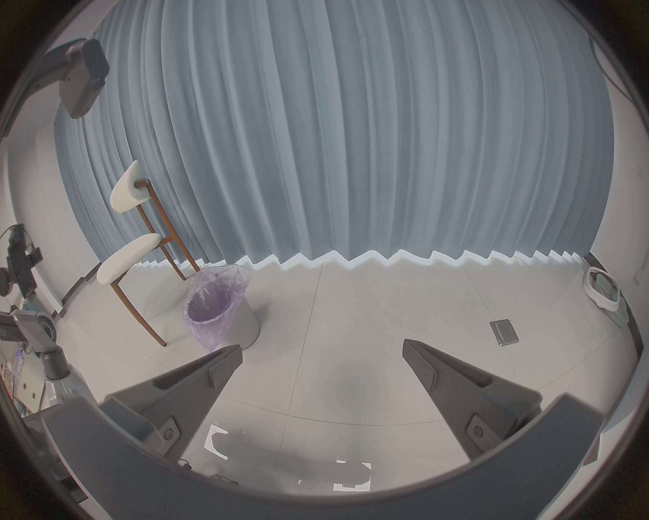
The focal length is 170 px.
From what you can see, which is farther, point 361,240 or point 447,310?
point 361,240

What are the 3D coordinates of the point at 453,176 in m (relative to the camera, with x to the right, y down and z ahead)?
(0.557, -0.362, 0.600)

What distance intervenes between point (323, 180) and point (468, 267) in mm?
892

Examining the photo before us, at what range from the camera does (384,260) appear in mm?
945

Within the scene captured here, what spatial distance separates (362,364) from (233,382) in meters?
0.47

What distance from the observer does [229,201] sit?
0.81m

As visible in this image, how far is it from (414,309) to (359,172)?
62.6 cm

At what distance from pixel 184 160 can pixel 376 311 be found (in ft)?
3.88

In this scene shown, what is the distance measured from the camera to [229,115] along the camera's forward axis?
61.6cm

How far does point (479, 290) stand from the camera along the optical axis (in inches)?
25.90

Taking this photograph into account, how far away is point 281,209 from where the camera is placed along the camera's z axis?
0.87 meters

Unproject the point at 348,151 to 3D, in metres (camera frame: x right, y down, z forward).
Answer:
(0.095, -0.428, 0.615)

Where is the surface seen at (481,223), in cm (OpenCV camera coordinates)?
(79.9, -19.0, 68.5)

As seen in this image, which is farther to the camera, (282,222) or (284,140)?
(282,222)

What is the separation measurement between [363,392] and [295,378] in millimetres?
227

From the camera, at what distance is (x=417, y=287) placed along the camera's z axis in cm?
75.6

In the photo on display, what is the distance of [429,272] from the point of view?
818 millimetres

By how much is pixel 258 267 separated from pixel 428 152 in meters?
1.08

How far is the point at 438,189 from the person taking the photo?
64.1 centimetres

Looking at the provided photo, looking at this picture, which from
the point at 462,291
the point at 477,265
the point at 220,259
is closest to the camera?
the point at 462,291

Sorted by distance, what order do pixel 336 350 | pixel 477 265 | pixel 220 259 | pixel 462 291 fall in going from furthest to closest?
1. pixel 220 259
2. pixel 477 265
3. pixel 462 291
4. pixel 336 350

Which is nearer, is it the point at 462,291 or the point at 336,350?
the point at 336,350

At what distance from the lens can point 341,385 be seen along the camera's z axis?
1.603 feet
